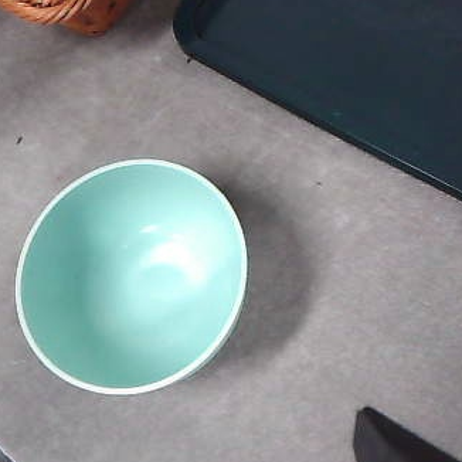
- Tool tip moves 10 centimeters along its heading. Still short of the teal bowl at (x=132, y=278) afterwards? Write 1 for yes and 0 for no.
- 1
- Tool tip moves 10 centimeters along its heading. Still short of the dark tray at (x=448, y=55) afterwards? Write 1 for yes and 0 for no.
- 1
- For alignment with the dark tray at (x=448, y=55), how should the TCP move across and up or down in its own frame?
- 0.154 meters to the right; 0.058 meters up.
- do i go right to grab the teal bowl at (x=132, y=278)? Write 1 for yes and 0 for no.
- 0
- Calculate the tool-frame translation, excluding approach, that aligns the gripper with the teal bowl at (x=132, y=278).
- 0.017 meters to the left; 0.061 meters down.
